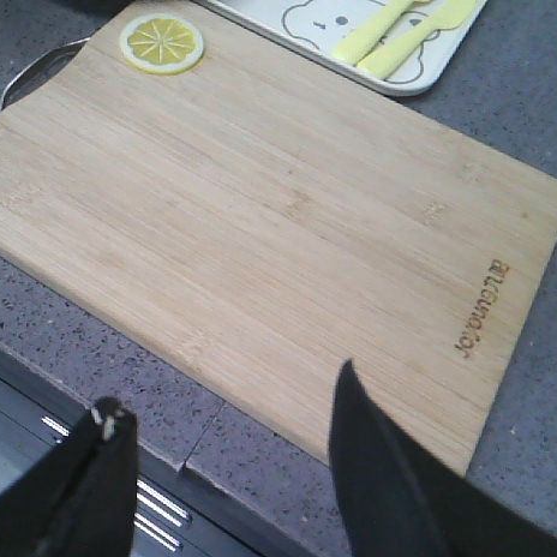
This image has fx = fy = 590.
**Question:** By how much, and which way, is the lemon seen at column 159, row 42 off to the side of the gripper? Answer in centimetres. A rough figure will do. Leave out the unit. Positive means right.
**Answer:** -5

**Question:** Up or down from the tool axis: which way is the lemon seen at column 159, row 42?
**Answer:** up

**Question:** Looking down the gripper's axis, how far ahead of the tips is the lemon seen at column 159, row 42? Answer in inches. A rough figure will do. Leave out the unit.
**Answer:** 13

